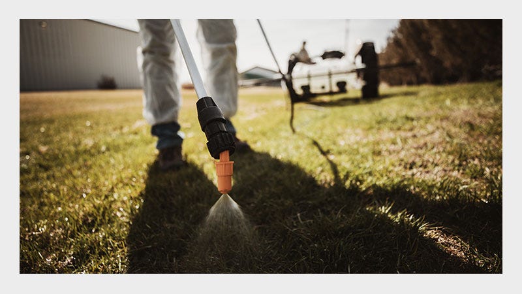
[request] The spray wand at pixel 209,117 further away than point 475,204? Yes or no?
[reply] no
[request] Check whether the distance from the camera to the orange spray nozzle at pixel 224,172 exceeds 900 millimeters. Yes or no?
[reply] no
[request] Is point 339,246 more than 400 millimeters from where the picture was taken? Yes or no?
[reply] yes
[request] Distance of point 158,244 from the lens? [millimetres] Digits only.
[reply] 557
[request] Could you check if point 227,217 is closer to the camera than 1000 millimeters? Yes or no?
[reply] yes
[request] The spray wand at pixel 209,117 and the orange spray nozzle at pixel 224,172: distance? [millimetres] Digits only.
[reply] 72
